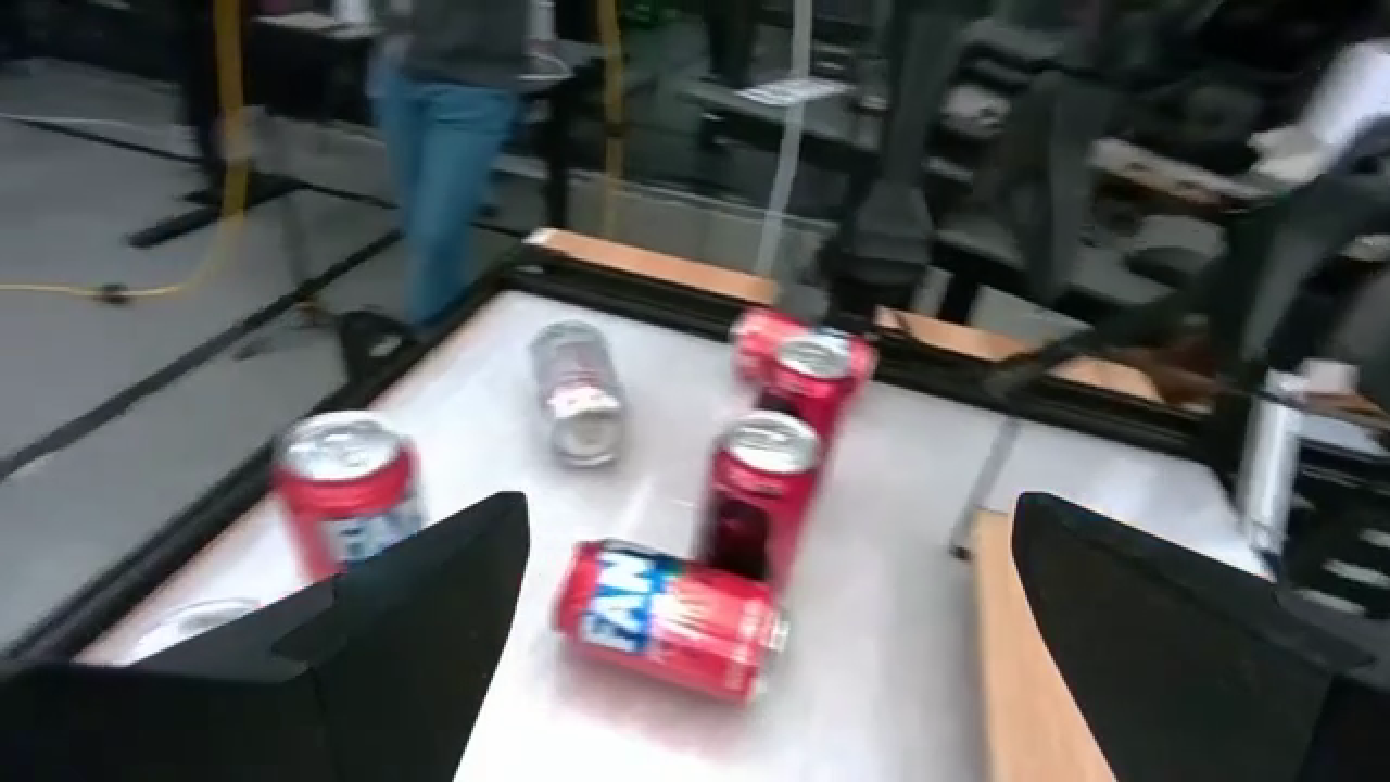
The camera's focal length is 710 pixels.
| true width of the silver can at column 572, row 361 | 6.1 cm |
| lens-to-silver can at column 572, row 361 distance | 54.2 cm |
